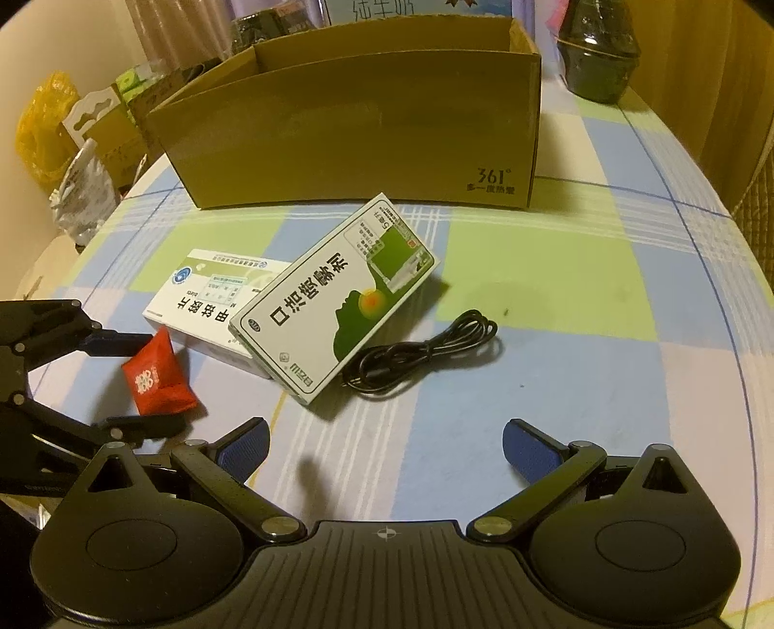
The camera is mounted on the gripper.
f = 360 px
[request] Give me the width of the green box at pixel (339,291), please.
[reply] The width of the green box at pixel (339,291) is 2.2 inches.
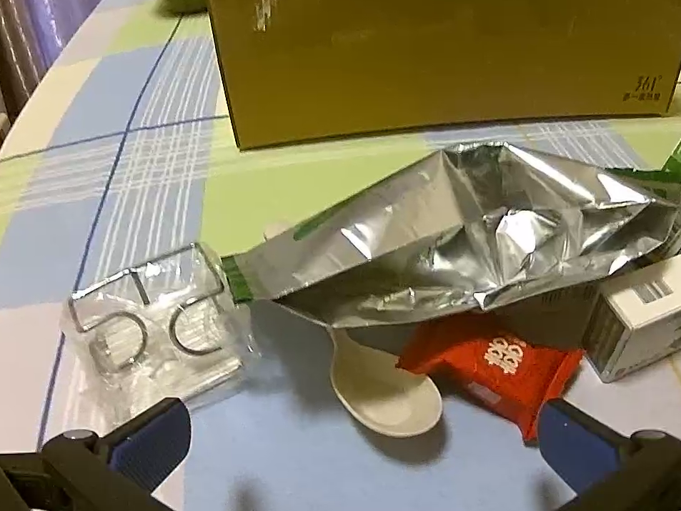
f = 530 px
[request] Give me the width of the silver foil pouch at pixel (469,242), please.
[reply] The width of the silver foil pouch at pixel (469,242) is 2.5 inches.
